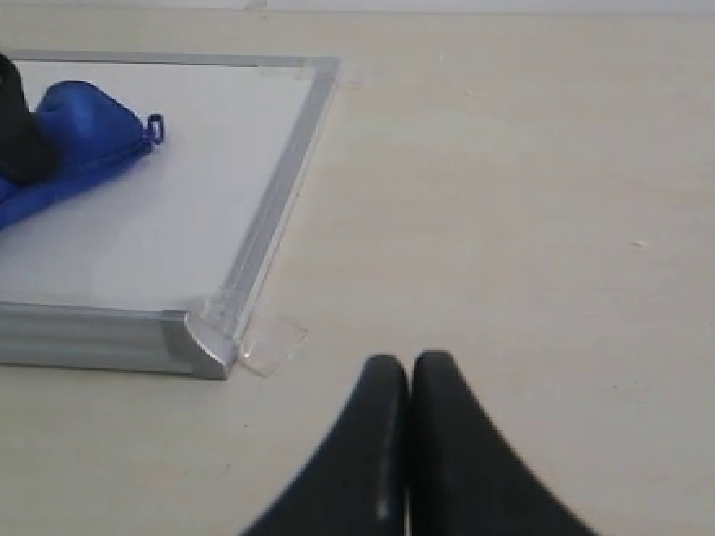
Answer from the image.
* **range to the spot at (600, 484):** 0.299 metres.
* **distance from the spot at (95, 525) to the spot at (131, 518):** 0.013 metres.
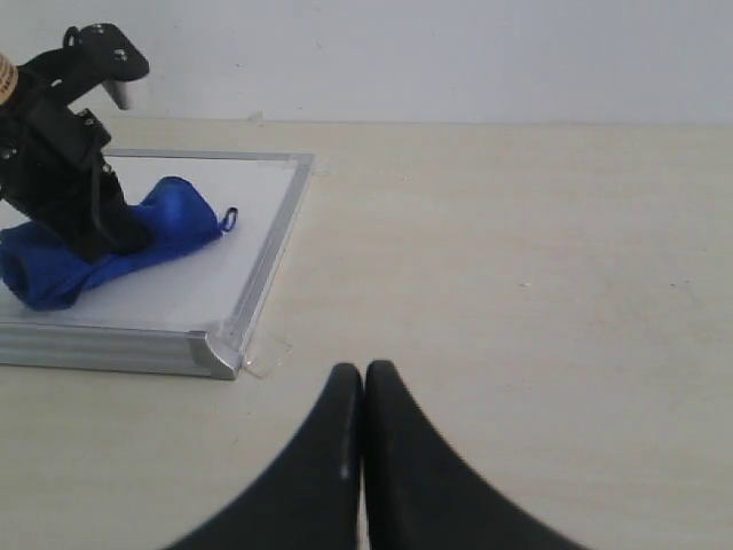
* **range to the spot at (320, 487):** 0.072 metres.
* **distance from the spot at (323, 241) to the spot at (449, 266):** 0.109 metres.
